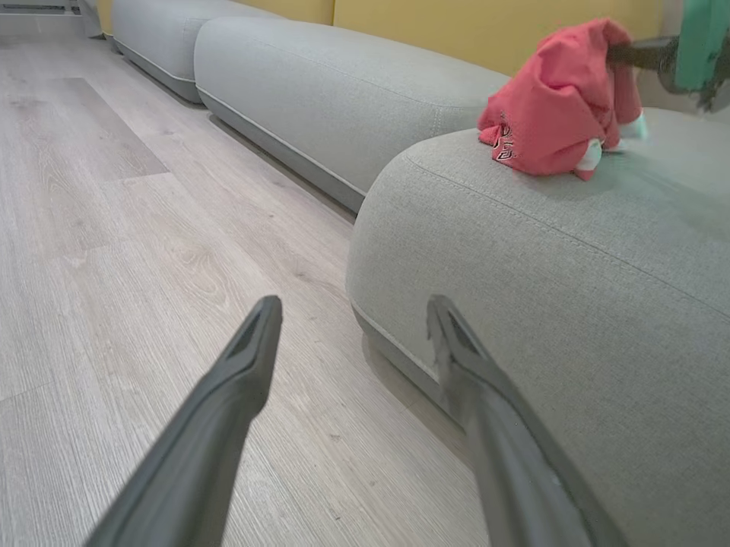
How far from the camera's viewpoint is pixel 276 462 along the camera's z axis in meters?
0.472

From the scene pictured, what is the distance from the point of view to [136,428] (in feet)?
1.563

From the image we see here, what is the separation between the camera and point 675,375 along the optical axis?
28.1 centimetres

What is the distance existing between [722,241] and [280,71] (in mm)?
1023

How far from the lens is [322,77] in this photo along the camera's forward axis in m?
0.884

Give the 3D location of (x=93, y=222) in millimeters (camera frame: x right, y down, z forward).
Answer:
(-609, -115, 816)

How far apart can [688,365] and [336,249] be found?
0.681 metres

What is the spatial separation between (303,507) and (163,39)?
182.7 cm

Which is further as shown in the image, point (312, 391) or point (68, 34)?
point (68, 34)

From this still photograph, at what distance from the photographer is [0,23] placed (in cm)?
237.7

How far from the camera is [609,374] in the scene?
310 millimetres

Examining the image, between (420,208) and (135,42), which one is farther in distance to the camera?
(135,42)

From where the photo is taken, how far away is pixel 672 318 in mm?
283

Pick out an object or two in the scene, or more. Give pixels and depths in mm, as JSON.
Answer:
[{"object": "grey-green seat", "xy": [603, 266], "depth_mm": 310}]

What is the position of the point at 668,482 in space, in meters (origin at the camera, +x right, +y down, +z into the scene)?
(0.249, 0.172, 0.299)

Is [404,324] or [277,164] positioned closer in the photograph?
[404,324]

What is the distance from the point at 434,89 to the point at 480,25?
617 millimetres

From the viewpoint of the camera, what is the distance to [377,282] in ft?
1.610
